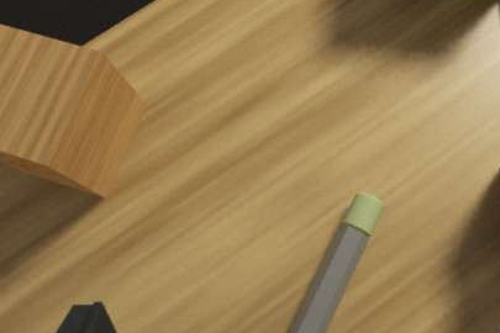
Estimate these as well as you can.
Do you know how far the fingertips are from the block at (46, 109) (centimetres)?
9.9

